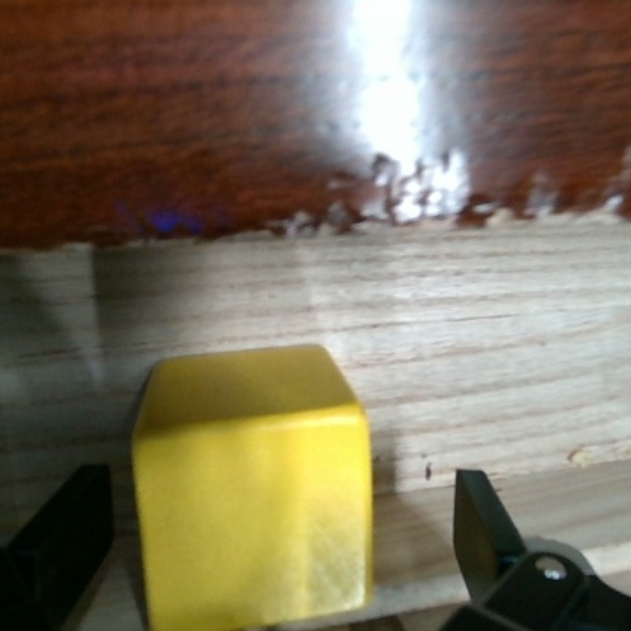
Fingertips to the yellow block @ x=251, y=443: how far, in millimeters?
My estimate: 48 millimeters.
